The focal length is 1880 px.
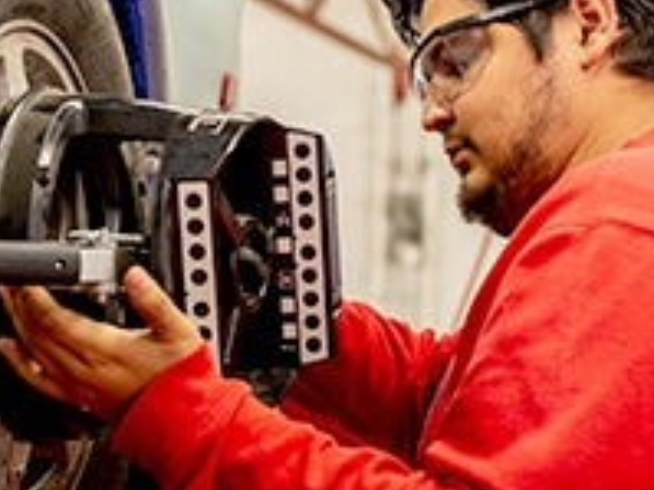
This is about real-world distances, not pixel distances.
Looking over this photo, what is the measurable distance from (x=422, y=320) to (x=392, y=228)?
0.71 m

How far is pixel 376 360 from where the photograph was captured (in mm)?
2231

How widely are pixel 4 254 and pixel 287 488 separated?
0.31 metres

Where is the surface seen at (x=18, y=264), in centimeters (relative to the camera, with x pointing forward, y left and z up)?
(161, 27, -2)

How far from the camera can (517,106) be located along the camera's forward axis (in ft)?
6.19

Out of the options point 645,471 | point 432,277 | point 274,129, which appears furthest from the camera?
point 432,277

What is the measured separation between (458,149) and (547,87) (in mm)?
111

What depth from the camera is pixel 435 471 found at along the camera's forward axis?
1627mm

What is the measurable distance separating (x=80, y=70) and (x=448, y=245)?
39.8ft

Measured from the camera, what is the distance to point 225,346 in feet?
6.15

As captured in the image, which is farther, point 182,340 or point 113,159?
point 113,159

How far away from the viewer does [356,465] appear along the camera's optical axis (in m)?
1.62

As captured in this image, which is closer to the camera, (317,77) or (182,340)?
(182,340)

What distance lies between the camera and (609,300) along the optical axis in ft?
5.28

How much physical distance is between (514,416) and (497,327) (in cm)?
9

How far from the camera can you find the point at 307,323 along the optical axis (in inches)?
80.4

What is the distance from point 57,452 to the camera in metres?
2.00

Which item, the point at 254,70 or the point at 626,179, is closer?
the point at 626,179

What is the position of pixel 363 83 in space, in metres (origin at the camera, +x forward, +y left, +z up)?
(14.18, -0.26, 1.20)

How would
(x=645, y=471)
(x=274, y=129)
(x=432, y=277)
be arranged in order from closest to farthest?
(x=645, y=471)
(x=274, y=129)
(x=432, y=277)

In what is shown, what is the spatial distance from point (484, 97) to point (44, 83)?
45cm

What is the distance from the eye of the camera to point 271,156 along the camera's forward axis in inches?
77.2

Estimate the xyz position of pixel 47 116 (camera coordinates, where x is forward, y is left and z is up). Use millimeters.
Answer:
(1832, 273, 126)
